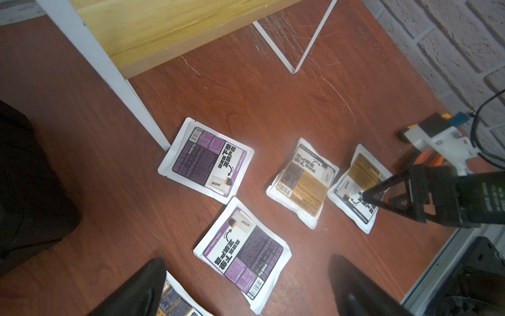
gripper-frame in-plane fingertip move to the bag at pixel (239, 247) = left 0.5 in, down 5.2 in
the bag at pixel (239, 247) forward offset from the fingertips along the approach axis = 4.5 in
